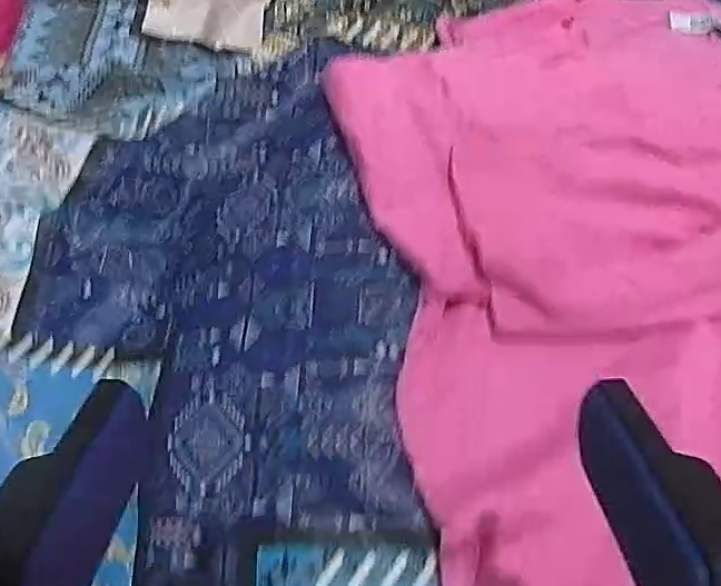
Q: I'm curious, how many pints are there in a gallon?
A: There are 8 pints in a gallon.
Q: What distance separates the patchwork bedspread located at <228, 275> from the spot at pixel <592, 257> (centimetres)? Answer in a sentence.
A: Between the patchwork bedspread located at <228, 275> and the spot at pixel <592, 257>, the distance is 14.5 centimetres.
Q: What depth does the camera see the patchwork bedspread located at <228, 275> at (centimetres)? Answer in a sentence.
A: The z-distance from the camera to the patchwork bedspread located at <228, 275> is 27.7 centimetres.
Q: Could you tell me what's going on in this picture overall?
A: A plain pink piece of clothing or cloth lies next to a dark blue patterned one, on top of a busy, multi-patterned cover. Two dark gripper fingers reach in from the lower left and lower right.
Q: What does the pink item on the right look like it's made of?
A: It looks like it's made of soft fabric.
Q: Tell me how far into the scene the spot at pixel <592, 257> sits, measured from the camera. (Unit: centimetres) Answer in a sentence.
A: The distance between the lens and the spot at pixel <592, 257> is 25.2 centimetres.
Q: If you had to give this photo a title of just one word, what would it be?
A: Laundry
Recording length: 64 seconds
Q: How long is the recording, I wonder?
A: 64 seconds
